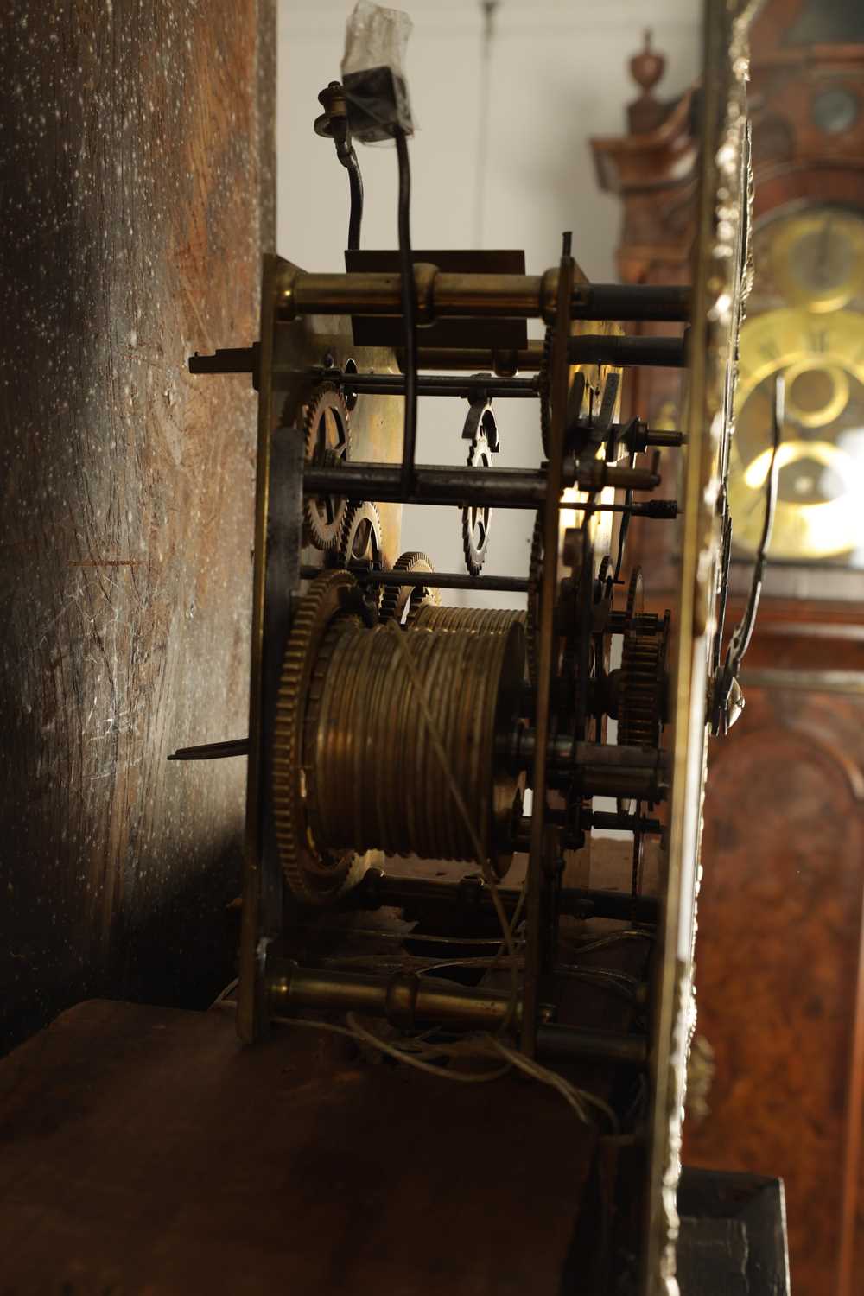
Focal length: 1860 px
Input: Can I get the width of the brass barrel drum located at [390, 740], in cm? Digits only.
Output: 5.2
Input: What's the overall length of the brass gear wheel located at [290, 738], in cm? Digits only.
Output: 6.9
Input: What's the distance to the brass barrel drum located at [390, 740] from the camera position, in cm? Digits only.
Output: 39.3
